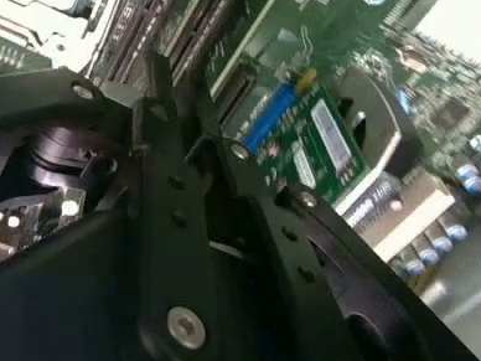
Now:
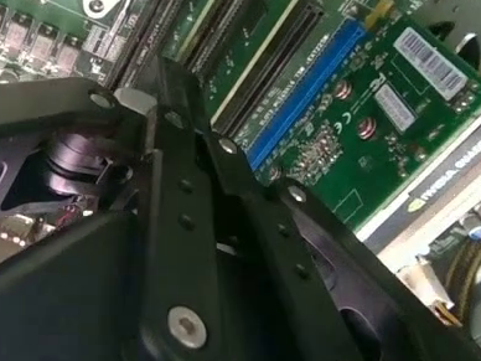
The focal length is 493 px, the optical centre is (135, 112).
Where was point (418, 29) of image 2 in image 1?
[328, 102]
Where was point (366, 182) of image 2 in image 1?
hidden
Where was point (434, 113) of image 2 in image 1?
[327, 181]
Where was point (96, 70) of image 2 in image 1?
hidden
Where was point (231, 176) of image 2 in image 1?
on the gripper
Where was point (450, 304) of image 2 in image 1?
hidden
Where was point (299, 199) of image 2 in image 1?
on the gripper
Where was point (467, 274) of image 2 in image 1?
hidden
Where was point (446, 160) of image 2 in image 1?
hidden
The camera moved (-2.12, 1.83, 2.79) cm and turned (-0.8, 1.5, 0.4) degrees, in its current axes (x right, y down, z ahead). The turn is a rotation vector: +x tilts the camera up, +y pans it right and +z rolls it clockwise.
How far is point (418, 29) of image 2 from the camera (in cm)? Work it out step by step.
Match in image 1: (328, 102)
Lens distortion: small
Without the rotation = (328, 102) rotated by (0.8, -1.5, -0.4) degrees = (313, 94)
Shift in x = 313 - 418 = -105 px
Pixels from centre = 313 - 135 = 178 px
Depth = (focal length * move right - pixels from centre * move ahead) / shift = (493 * (-2.12) - 178 * 2.79) / (-105) = (-1045.16 - 496.62) / (-105) = -1541.78 / (-105) = 14.7 cm
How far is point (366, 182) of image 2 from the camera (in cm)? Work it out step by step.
Match in image 1: hidden, so can't triangulate
Estimated depth ≈ 13.9 cm
